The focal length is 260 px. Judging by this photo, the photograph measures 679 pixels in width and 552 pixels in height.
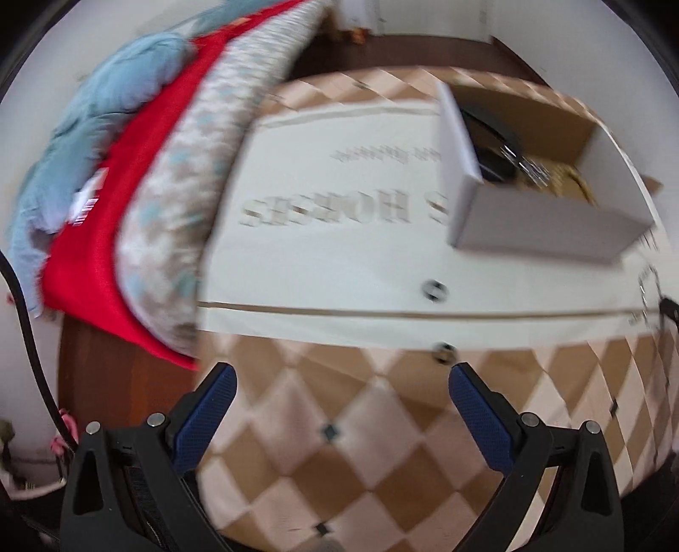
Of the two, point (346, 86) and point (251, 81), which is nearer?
point (346, 86)

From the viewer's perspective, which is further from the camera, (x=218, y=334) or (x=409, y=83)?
(x=409, y=83)

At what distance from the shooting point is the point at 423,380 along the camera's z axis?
0.501ft

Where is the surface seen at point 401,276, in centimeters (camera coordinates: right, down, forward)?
(4.1, -0.8, 17.7)

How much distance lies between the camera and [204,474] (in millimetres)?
154

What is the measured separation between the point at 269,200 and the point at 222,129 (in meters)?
0.21

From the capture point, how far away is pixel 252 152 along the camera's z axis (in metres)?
0.26

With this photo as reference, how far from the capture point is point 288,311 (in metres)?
0.18

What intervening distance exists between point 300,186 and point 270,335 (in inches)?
5.24

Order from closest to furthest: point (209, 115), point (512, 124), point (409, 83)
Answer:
point (512, 124) < point (409, 83) < point (209, 115)

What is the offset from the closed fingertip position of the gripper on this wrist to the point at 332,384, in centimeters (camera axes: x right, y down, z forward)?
(-0.6, 2.8, 3.2)

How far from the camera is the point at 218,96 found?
0.32 metres

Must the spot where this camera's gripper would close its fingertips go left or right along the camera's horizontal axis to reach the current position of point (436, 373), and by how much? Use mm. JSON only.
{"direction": "right", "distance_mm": 61}

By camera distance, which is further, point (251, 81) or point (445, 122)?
point (251, 81)

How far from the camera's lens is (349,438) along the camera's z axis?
14.9 centimetres

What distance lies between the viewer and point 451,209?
171 mm

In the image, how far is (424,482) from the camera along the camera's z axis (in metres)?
0.13

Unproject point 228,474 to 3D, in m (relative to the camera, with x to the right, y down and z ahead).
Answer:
(-0.089, 0.146, 0.152)

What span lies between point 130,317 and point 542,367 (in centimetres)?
42.1

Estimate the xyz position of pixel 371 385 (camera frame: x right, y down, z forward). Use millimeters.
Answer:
(19, 62, 158)

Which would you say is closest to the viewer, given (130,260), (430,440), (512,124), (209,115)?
(430,440)

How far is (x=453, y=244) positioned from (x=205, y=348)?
20.9cm

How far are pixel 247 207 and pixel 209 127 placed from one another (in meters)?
0.21

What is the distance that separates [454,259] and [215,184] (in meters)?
0.31

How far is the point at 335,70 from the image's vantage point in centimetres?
106.9

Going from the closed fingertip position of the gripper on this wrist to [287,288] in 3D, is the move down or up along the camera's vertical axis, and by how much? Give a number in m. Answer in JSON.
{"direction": "up", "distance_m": 0.034}

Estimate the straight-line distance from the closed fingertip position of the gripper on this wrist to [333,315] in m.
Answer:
0.05
